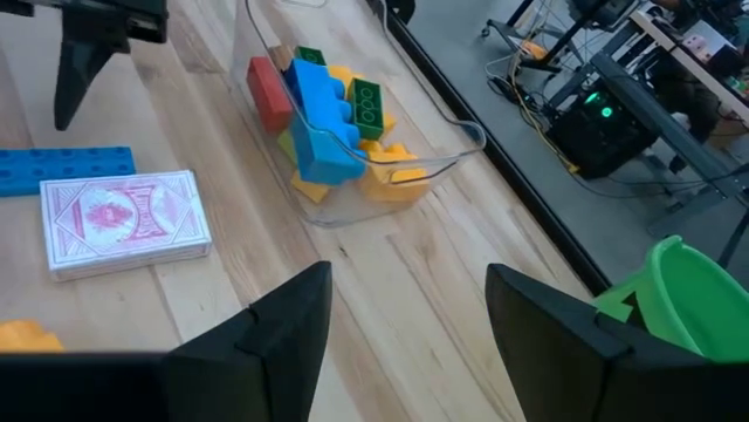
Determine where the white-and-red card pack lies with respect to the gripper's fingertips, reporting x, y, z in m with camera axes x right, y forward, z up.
(-0.179, 0.146, 0.011)
